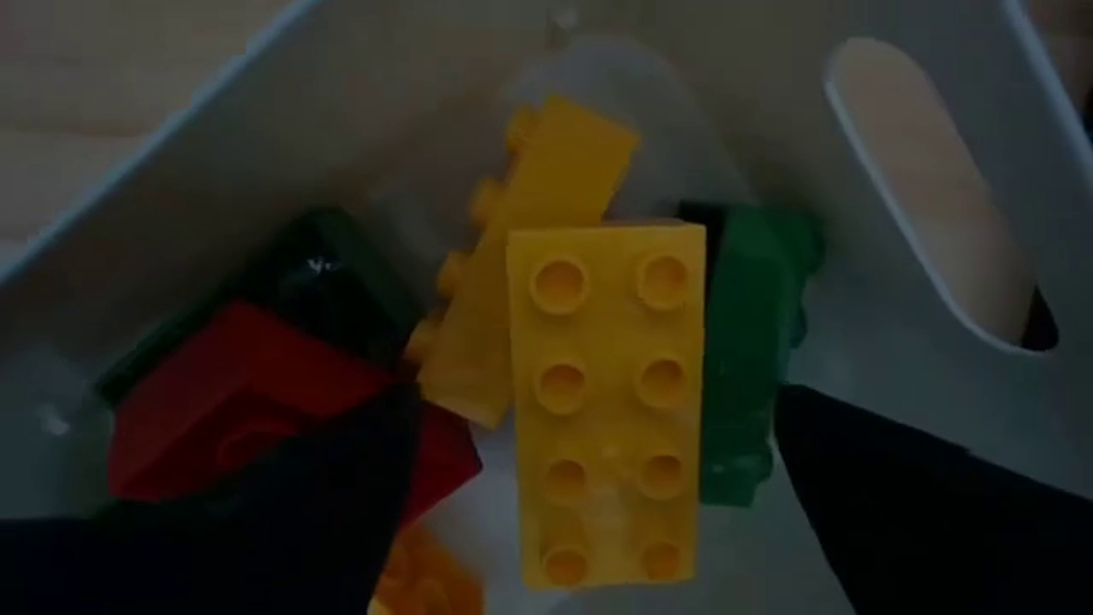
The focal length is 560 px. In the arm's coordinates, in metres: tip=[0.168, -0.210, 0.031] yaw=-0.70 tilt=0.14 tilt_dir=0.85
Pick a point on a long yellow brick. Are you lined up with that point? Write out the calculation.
Long yellow brick: at (608, 402)
Going straight down, the gripper lands at: (606, 405)
Gap right in the picture: about -0.001 m
Gap up in the picture: about 0.008 m
Picture right, in the arm's axes = (cos(yaw), sin(yaw)) = (cos(-0.70), sin(-0.70)) = (0.765, -0.644)
Picture up, in the arm's axes = (-sin(yaw), cos(yaw)) = (0.644, 0.765)
Move = gap right * picture right + gap up * picture up = -0.001 * (0.765, -0.644) + 0.008 * (0.644, 0.765) = (0.004, 0.007) m
New position = tip + move = (0.168, -0.210) + (0.004, 0.007) = (0.172, -0.203) m
Length of the move = sqrt(0.004^2 + 0.007^2) = 0.008 m
Lined up (within 0.02 m)? 0.008 < 0.02, so yes
